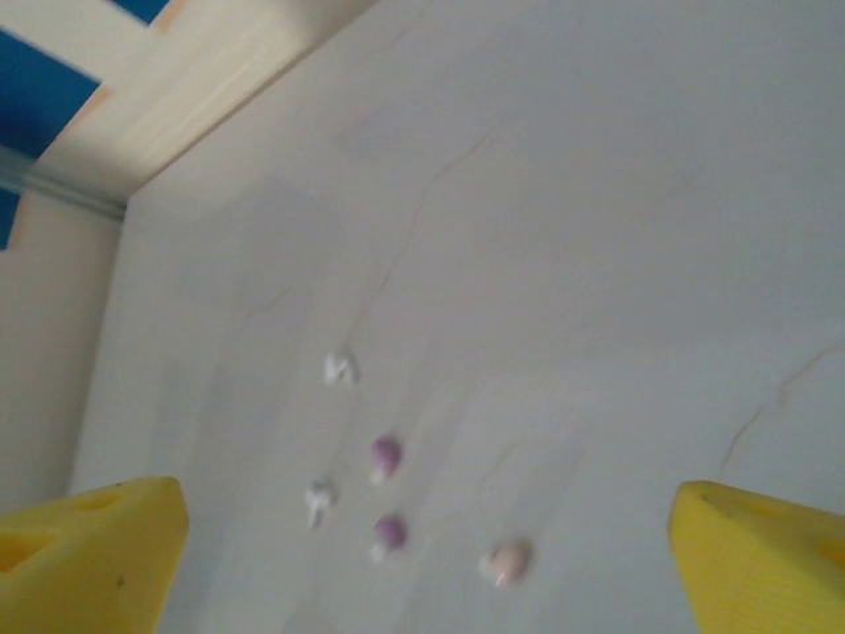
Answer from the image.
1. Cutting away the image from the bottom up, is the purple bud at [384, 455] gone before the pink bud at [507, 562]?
no
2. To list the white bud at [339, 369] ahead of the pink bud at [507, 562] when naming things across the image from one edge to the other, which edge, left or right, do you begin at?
left
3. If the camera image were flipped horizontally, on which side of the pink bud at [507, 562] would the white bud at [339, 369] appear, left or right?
right
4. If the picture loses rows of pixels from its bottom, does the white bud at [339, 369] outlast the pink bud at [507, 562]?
yes
